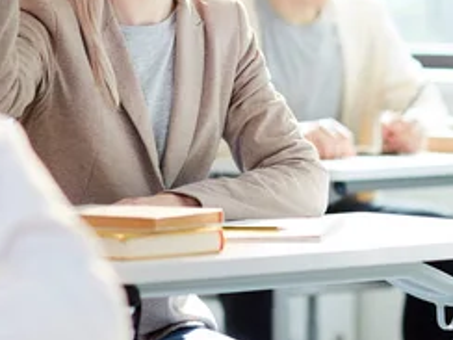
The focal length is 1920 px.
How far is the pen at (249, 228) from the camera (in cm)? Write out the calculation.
Edges: (223, 229), (283, 230)
Physical span across the line of sight ≈ 8.4 cm
Span in pixels = √((283 − 223)² + (230 − 229)²) = 60 px
Depth = focal length × physical span ÷ span in pixels = 1920 × 8.4 ÷ 60 = 268.8 cm
